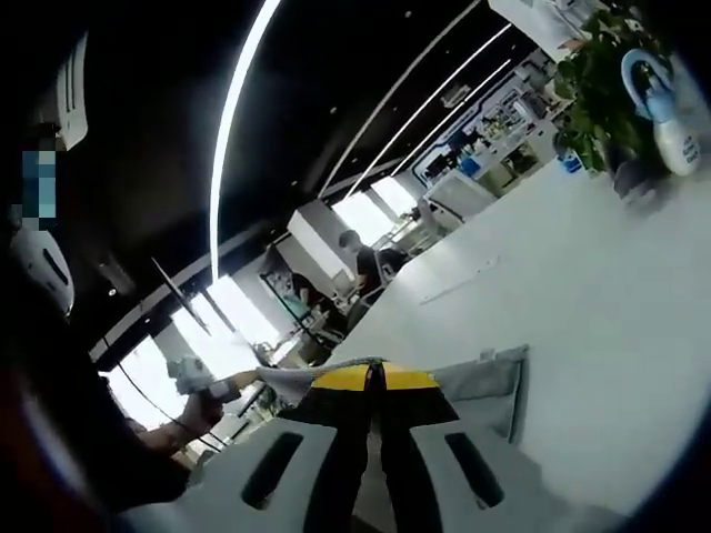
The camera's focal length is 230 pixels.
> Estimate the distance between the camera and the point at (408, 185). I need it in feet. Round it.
18 ft
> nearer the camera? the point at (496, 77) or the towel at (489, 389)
the towel at (489, 389)
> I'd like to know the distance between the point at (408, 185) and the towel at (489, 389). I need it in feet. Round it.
18 ft
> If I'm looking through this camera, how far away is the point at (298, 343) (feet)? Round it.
7 ft
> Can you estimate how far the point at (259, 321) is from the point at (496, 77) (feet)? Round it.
26 ft
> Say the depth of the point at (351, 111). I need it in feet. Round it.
11 ft
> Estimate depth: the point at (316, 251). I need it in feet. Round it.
16 ft
